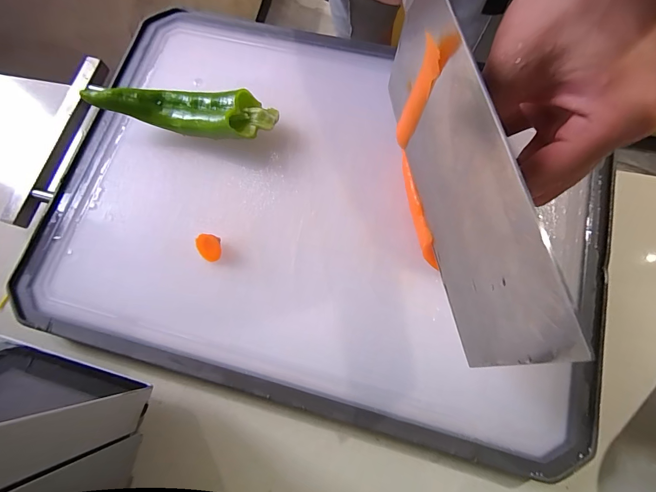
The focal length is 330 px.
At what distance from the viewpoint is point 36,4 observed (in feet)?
1.64

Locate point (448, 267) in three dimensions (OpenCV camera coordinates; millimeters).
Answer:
(63, 12, 168)

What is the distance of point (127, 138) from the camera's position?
9.86 inches

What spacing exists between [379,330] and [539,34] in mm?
167

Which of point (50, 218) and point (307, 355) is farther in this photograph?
point (50, 218)

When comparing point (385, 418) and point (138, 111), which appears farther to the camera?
point (138, 111)

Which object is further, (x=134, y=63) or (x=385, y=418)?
(x=134, y=63)

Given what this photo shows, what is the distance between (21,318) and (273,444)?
0.18 m

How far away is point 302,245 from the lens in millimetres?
219

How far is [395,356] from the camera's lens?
198mm

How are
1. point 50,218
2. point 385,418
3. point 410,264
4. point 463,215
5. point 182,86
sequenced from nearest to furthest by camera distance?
point 463,215
point 385,418
point 410,264
point 50,218
point 182,86

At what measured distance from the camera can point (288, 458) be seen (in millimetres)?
202

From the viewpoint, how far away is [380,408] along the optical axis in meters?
0.19

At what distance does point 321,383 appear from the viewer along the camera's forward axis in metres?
0.20

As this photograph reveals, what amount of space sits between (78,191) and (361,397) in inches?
9.59

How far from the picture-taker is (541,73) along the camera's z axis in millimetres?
148

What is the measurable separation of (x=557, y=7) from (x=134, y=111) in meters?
0.24

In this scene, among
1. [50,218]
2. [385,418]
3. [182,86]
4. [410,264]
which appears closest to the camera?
[385,418]

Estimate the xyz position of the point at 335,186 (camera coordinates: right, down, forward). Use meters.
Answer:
(0.006, -0.040, 0.227)

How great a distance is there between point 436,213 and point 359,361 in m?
0.10

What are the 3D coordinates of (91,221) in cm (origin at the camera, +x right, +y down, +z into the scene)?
(-16.8, -1.7, 23.6)

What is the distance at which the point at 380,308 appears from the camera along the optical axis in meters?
0.21

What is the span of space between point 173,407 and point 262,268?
0.360ft
